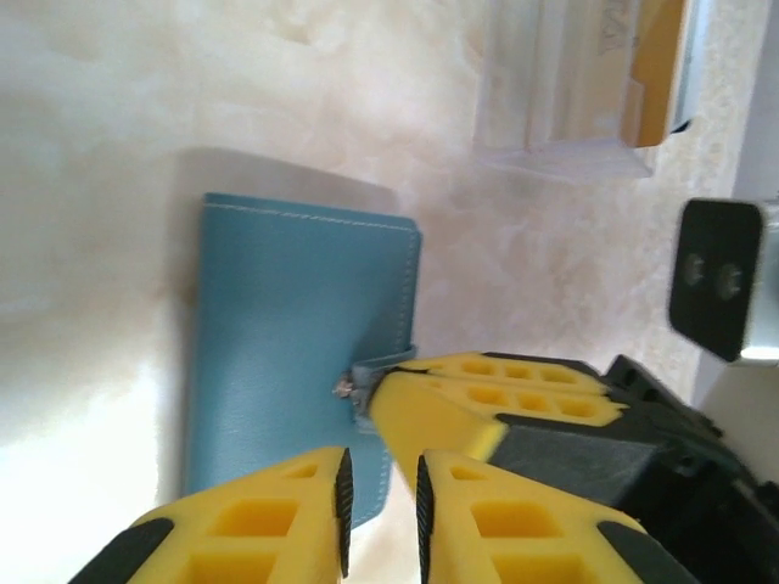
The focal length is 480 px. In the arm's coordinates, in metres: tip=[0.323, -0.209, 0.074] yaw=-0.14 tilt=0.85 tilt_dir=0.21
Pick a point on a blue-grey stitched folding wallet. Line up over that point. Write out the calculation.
Blue-grey stitched folding wallet: pixel (309, 286)
Where the gripper would land: (252, 400)
Gap right in the picture ≈ 0.017 m
Gap up in the picture ≈ 0.029 m
Picture right, in the arm's axes = (cos(yaw), sin(yaw)) = (cos(-0.14), sin(-0.14)) = (0.990, -0.140)
Picture up, in the arm's axes = (-sin(yaw), cos(yaw)) = (0.140, 0.990)
Move = gap right * picture right + gap up * picture up = 0.017 * (0.990, -0.140) + 0.029 * (0.140, 0.990) = (0.021, 0.026) m
Goal = tip + move = (0.323, -0.209) + (0.021, 0.026) = (0.344, -0.183) m
Length of the move = sqrt(0.021^2 + 0.026^2) = 0.033 m
Already lined up (within 0.02 m)? 0.033 >= 0.02, so no
